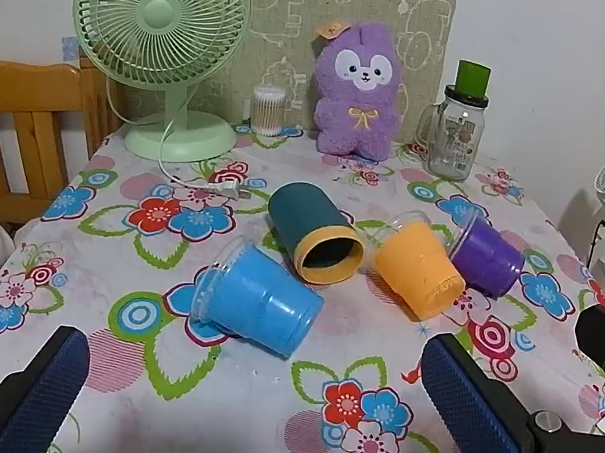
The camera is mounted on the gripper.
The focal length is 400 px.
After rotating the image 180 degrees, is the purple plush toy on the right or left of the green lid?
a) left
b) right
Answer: b
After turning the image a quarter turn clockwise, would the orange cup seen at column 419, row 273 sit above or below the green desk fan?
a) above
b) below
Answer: b
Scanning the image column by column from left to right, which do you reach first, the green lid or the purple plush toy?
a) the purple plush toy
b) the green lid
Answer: a
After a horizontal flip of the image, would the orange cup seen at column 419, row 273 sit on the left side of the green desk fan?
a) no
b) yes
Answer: b
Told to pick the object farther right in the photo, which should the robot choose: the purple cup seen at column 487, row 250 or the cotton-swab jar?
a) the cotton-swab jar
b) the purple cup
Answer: b
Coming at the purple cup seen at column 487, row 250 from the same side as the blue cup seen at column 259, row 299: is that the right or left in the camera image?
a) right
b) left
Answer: b
